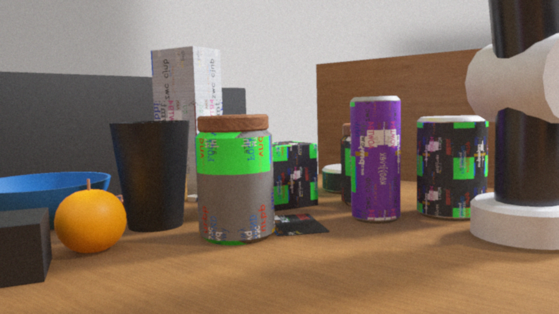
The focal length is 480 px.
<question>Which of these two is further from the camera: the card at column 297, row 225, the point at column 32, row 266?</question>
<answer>card at column 297, row 225</answer>
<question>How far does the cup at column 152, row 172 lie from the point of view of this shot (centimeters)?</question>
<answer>48.3</answer>
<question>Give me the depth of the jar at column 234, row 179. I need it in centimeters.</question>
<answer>42.7</answer>
